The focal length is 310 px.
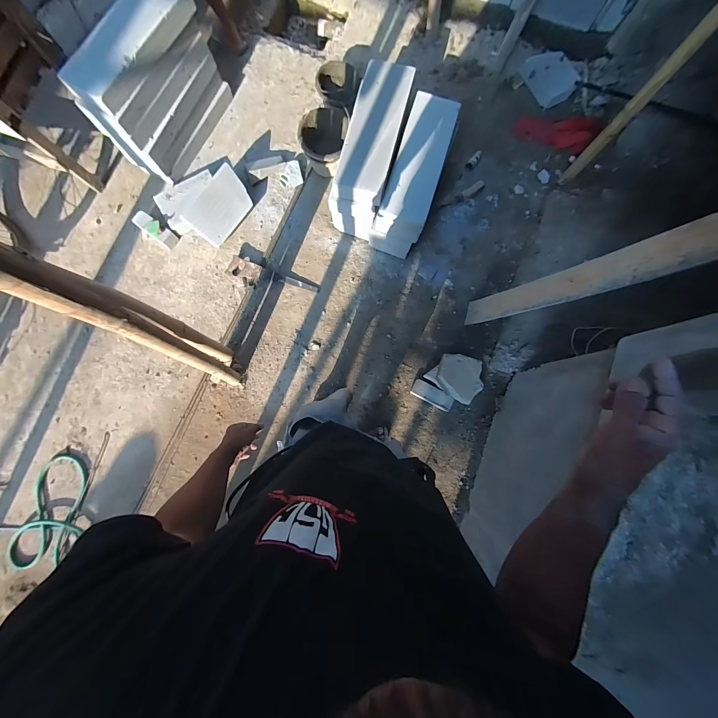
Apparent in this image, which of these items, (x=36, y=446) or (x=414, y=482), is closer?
(x=414, y=482)

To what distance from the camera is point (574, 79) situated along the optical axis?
5.073ft

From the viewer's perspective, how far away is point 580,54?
1.64 meters

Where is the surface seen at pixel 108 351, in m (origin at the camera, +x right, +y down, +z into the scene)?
(-1.168, -0.036, 1.441)

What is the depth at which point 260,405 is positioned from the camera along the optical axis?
1.44m

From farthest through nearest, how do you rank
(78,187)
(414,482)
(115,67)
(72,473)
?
(78,187), (72,473), (115,67), (414,482)

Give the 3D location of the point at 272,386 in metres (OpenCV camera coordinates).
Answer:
(-0.406, 0.131, 1.450)

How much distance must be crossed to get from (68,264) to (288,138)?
124.5cm

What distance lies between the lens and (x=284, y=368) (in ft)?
4.81

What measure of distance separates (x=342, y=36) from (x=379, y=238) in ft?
4.16

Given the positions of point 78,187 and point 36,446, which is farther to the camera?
point 78,187

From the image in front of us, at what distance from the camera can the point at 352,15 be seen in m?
1.72

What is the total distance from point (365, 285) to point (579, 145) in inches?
47.60

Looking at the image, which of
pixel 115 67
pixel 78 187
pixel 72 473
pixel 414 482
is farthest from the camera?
pixel 78 187

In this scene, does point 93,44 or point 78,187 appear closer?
point 93,44

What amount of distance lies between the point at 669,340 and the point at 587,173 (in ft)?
4.14

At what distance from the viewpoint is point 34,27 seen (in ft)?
3.61

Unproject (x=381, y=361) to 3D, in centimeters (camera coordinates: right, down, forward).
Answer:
(10.8, 1.0, 146.6)

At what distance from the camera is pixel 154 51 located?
4.032ft

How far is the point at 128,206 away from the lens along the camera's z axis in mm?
1547

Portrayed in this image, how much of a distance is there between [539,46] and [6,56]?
2.41 metres

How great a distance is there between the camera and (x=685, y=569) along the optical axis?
0.63m

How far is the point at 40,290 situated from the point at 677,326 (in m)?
1.17
